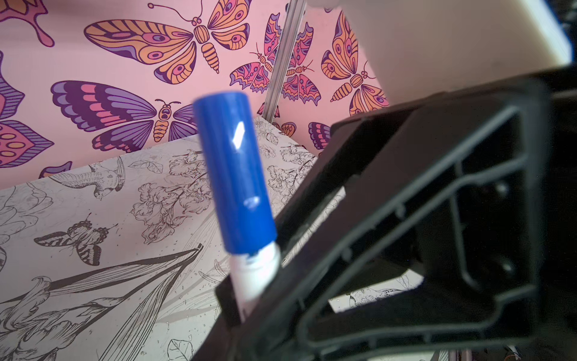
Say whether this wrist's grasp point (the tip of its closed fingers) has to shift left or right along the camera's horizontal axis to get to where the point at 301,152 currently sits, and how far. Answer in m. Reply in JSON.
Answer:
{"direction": "right", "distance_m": 0.082}

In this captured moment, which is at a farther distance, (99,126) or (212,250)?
(99,126)

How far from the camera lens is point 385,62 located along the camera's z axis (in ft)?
0.272

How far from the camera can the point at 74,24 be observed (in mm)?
305

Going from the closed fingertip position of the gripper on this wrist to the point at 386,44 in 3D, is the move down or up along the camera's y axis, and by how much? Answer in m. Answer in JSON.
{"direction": "up", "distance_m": 0.098}

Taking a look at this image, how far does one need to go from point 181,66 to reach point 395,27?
50.3 cm

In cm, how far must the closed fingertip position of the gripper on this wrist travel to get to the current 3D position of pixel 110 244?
34.9

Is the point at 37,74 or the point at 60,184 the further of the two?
the point at 60,184

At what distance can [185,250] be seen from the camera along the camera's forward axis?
34.7cm

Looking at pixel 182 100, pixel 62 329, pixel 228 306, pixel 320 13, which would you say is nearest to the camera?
pixel 228 306

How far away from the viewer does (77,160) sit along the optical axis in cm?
40.3

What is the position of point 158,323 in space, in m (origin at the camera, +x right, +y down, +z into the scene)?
(-0.158, 0.184, 0.271)

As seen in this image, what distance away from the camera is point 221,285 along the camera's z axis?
61 mm

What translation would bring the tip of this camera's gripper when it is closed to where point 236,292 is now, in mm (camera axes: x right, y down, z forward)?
(-10, -21, -39)

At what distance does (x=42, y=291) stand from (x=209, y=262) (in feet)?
0.668

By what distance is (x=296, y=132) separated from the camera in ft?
2.519

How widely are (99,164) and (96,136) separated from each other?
5.3 centimetres

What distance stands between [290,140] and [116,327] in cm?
60.1

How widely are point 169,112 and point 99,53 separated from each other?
0.165 meters

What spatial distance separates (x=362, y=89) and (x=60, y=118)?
67.3cm

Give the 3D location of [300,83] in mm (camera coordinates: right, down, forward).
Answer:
(79, -295, 687)

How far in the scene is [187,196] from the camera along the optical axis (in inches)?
16.71

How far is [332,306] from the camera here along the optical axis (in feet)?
1.143

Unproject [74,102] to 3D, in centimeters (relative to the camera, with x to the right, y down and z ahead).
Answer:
(-35.3, -12.0, 35.3)

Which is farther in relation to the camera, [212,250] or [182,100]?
[182,100]

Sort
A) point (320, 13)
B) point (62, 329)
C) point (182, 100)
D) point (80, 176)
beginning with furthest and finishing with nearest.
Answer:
point (320, 13)
point (182, 100)
point (80, 176)
point (62, 329)

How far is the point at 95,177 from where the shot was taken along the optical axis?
39.4 centimetres
